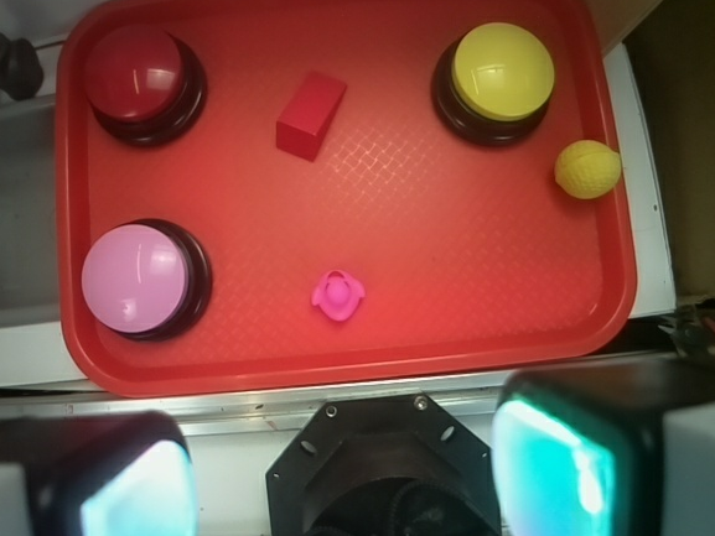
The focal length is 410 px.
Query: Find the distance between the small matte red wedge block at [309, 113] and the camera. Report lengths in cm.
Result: about 27.0 cm
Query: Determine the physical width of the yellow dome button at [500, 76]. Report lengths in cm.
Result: about 7.0 cm
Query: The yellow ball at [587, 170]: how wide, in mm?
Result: about 41 mm
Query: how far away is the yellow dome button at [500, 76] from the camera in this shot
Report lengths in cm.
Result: about 26.0 cm
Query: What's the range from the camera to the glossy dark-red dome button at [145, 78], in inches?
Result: about 10.3 in
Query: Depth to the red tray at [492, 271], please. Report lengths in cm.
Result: about 28.8 cm
